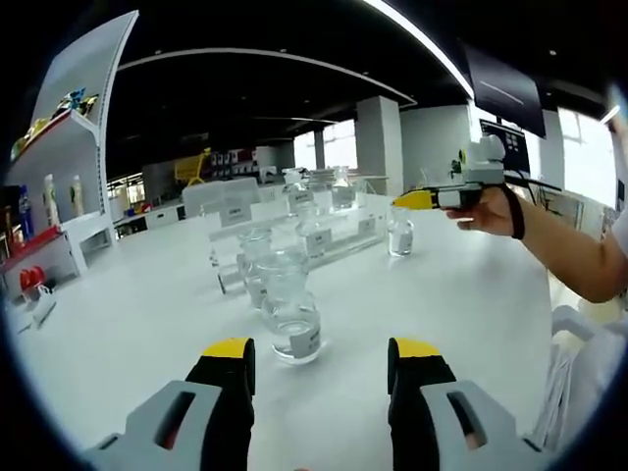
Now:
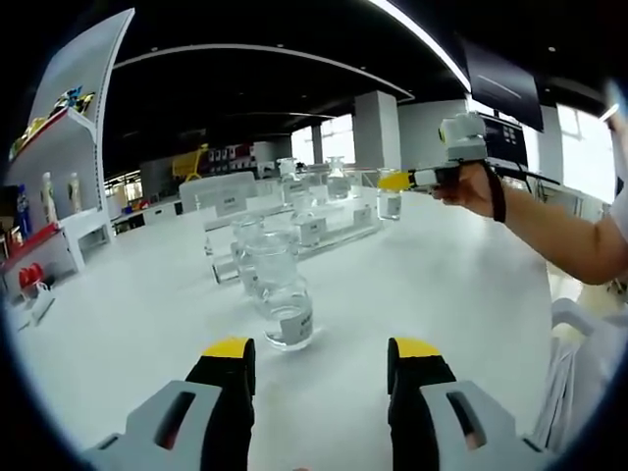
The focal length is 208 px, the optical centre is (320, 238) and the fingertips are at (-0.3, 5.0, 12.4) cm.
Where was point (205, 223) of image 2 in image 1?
[210, 233]
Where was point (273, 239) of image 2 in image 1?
[283, 258]
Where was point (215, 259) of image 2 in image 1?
[220, 269]
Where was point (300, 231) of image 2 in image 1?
[306, 242]
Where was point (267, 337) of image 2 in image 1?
[275, 349]
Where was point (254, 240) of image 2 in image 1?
[264, 259]
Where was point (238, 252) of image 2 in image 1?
[246, 265]
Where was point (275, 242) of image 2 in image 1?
[285, 262]
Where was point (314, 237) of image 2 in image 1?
[319, 248]
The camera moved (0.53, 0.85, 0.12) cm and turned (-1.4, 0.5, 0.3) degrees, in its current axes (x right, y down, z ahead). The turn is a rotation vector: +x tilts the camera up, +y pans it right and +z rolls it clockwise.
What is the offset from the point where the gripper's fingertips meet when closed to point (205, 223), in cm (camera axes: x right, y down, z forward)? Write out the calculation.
Match in image 1: (210, 233)
Lens distortion: too large to triangulate
Depth: about 27.7 cm
Right of the camera: about -17.2 cm
Down from the camera: about -2.3 cm
Offset = (right, down, depth) - fingertips = (-17.2, -2.3, 27.7) - (-0.3, 5.0, 12.4) = (-16.9, -7.3, 15.3) cm
Between the fingers? no
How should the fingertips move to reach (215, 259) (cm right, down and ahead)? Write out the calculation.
Match in image 1: (220, 269)
Lens distortion: small
Without the rotation = (220, 269) rotated by (1.4, -0.5, -0.3) degrees = (218, 264)
Shift in y = 264 - 259 = 5 px, too small to triangulate
Depth: about 25.8 cm
Right of the camera: about -14.4 cm
Down from the camera: about 2.9 cm
Offset = (right, down, depth) - fingertips = (-14.4, 2.9, 25.8) - (-0.3, 5.0, 12.4) = (-14.1, -2.1, 13.4) cm
Between the fingers? no
